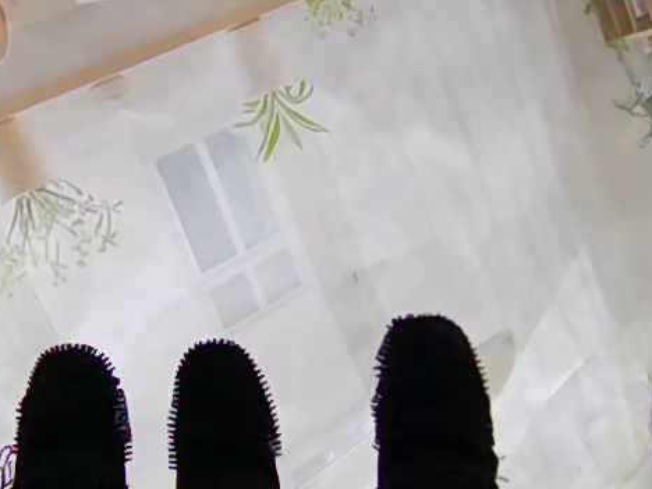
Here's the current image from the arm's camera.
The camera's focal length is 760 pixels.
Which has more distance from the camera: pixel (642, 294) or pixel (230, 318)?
I think pixel (642, 294).
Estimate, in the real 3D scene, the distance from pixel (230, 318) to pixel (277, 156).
roughly 13.5cm
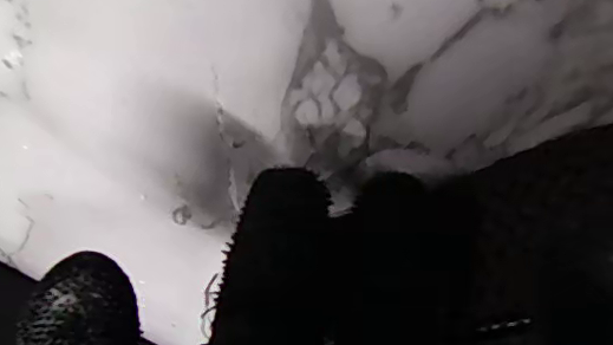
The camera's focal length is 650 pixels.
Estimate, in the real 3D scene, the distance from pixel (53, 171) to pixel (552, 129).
roughly 11.2cm
